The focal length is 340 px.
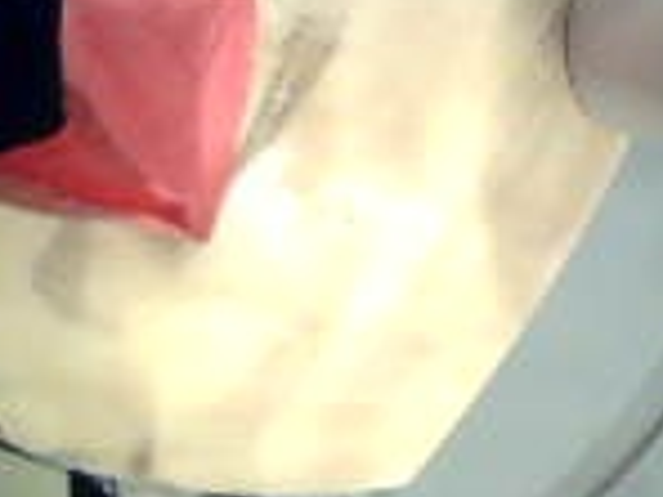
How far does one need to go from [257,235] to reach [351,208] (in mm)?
66

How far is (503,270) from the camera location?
296mm

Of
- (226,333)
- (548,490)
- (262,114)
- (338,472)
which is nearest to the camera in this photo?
(262,114)

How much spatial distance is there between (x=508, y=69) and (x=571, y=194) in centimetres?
15.4

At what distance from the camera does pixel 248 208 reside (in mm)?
218

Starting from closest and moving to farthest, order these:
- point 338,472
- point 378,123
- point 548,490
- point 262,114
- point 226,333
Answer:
point 262,114
point 378,123
point 226,333
point 338,472
point 548,490

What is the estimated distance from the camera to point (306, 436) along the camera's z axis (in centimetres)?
33.1

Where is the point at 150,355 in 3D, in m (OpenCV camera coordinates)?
(-0.143, 0.082, 0.250)

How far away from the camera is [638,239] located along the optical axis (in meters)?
0.536

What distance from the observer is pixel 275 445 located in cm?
32.7

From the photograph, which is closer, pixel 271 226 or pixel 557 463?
pixel 271 226

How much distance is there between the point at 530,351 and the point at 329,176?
0.778 m

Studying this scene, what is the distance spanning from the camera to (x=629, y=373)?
0.501m

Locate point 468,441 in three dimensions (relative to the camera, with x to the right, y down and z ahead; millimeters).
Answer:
(361, 564, 834)

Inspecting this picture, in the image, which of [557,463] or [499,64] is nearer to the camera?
[499,64]

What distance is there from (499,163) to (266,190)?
0.591 ft

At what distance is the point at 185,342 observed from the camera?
0.824 ft

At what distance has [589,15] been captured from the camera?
17.0 cm

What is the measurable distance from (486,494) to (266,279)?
93.6 cm

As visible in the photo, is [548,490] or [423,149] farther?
[548,490]

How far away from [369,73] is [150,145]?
13.4 centimetres

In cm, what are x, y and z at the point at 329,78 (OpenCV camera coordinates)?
(-0.5, -10.2, 19.2)

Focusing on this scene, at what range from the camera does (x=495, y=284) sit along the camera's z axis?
300 mm
